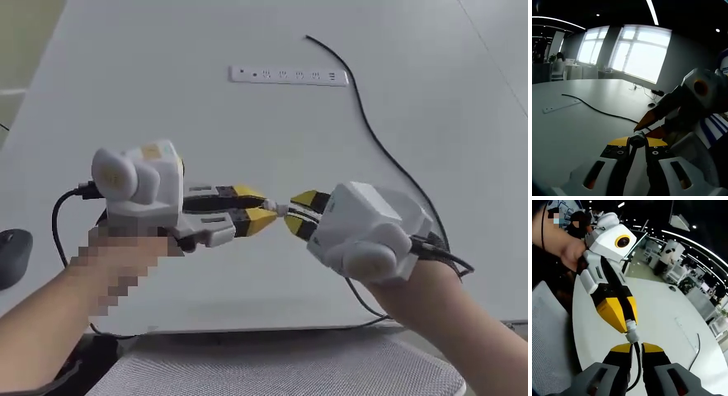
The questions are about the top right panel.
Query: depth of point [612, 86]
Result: Roughly 1.204 m.
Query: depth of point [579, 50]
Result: Roughly 3.669 m.
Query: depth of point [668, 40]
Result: Roughly 1.971 m.
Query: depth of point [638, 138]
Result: Roughly 0.106 m.
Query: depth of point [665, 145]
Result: Roughly 0.081 m.
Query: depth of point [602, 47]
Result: Roughly 2.960 m.
